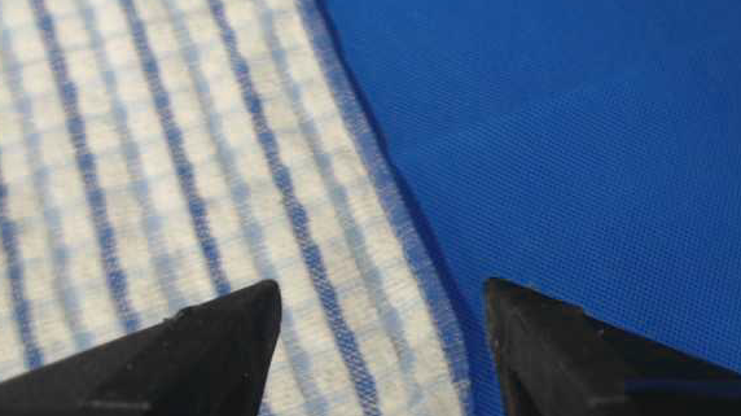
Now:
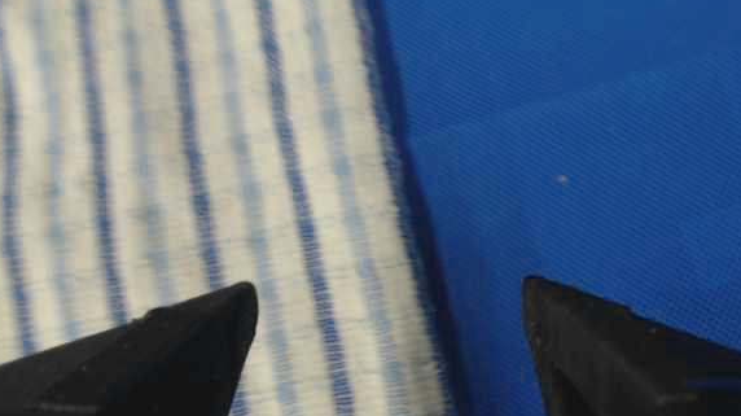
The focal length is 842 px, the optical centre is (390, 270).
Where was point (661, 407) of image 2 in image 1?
on the gripper
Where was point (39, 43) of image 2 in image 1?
out of view
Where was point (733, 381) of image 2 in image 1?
on the gripper
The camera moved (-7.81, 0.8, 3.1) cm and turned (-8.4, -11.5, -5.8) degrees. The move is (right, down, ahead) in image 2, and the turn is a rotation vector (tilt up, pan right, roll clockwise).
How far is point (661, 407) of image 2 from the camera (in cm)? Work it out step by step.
Same point in image 1: it moves with the camera, so can't triangulate
Depth ≈ 8.8 cm
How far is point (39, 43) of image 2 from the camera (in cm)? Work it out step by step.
Same point in image 1: out of view, so can't triangulate
Depth ≈ 23.0 cm
